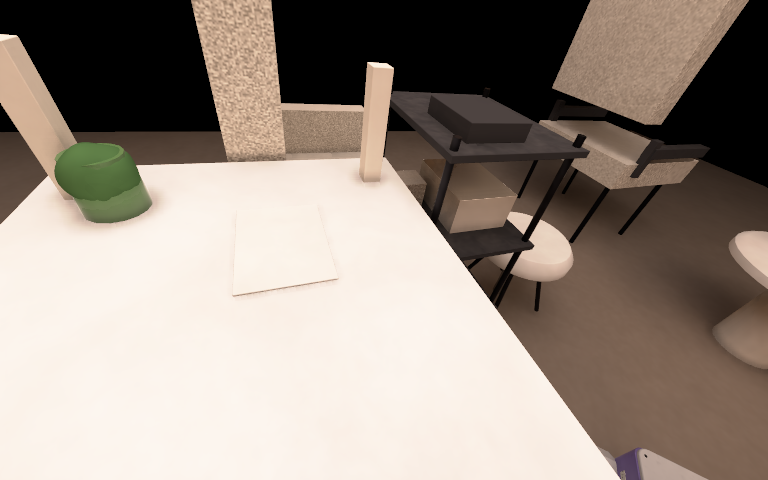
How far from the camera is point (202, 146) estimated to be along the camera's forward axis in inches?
102.41

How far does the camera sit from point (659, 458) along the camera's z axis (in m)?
0.909

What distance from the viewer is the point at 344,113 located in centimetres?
151.1

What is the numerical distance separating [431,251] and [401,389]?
0.308 metres

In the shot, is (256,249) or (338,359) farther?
(256,249)

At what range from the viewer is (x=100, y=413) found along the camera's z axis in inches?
13.82

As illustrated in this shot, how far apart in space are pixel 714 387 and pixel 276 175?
2.114 meters

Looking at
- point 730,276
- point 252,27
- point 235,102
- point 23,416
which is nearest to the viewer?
point 23,416

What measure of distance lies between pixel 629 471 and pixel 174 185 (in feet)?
5.033

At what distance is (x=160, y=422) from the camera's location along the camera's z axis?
0.351 metres

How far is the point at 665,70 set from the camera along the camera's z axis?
56.83 inches

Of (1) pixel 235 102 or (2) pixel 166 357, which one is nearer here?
(2) pixel 166 357

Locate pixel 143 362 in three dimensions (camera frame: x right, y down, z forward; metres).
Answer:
(-0.324, 0.165, 0.401)

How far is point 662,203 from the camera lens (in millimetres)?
2845

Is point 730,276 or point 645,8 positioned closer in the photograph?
point 645,8

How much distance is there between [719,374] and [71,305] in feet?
7.867

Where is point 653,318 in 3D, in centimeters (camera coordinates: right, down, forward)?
(152.3, 44.4, 168.1)

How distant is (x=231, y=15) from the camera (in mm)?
656

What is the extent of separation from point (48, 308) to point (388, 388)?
517 millimetres

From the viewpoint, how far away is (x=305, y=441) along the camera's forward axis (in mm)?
354

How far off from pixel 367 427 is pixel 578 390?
133.8 centimetres

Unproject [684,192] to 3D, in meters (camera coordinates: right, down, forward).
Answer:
(3.145, -0.497, 3.113)

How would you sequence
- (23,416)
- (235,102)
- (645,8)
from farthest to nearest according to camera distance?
(645,8) > (235,102) > (23,416)
